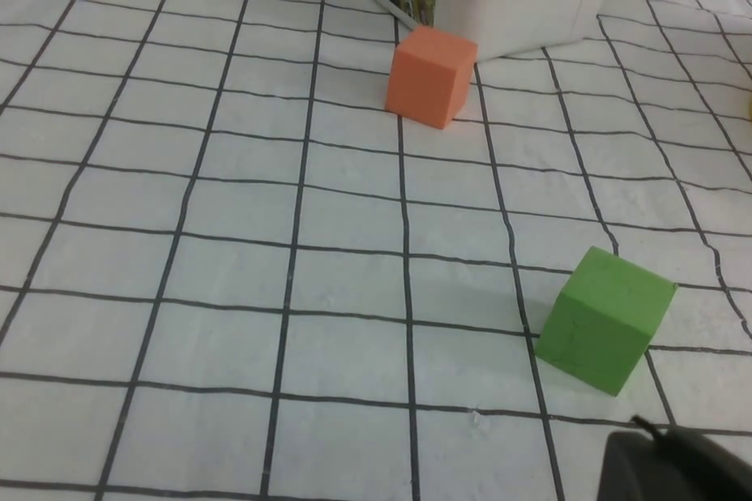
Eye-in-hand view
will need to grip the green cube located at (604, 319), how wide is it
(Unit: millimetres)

About 35 millimetres across.

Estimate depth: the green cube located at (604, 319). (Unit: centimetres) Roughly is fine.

Roughly 26 centimetres.

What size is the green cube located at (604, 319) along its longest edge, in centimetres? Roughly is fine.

Around 5 centimetres, longest side.

